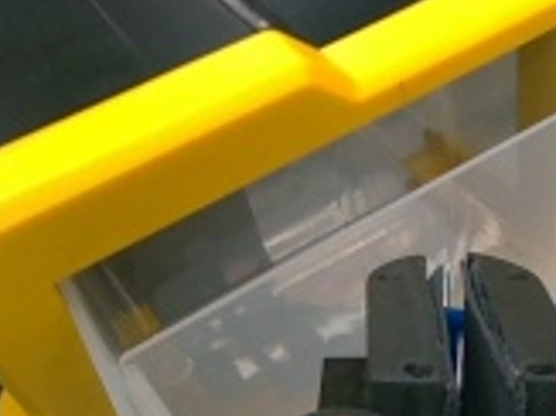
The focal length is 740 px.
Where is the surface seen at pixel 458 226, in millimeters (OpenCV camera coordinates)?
(34, 4, 138)

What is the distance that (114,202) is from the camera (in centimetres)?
12.2

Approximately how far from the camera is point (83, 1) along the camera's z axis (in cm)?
16.0

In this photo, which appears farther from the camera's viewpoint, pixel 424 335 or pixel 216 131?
pixel 216 131

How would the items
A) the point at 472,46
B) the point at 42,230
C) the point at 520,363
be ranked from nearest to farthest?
the point at 520,363 < the point at 42,230 < the point at 472,46

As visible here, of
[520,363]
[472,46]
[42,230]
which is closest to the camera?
[520,363]

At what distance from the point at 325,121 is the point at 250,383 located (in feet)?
0.160

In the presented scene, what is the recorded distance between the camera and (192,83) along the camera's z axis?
0.129 m

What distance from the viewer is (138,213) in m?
0.125

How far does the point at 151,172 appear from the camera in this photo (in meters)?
0.122

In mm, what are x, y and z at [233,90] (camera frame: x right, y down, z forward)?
(-7, -19, 126)

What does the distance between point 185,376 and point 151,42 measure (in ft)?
0.201

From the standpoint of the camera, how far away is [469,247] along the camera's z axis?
0.467 feet

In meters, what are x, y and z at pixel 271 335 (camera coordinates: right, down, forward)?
(-0.001, 0.023, 0.134)

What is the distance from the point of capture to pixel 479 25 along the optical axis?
0.461ft

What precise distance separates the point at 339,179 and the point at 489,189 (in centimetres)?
3.1

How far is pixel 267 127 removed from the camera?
12.8cm

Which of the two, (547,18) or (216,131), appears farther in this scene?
(547,18)

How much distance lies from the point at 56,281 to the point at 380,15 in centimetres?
7.9

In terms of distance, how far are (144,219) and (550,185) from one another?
0.266 feet

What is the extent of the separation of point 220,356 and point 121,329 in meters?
0.020

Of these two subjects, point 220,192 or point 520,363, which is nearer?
point 520,363

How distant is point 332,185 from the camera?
15.2 centimetres
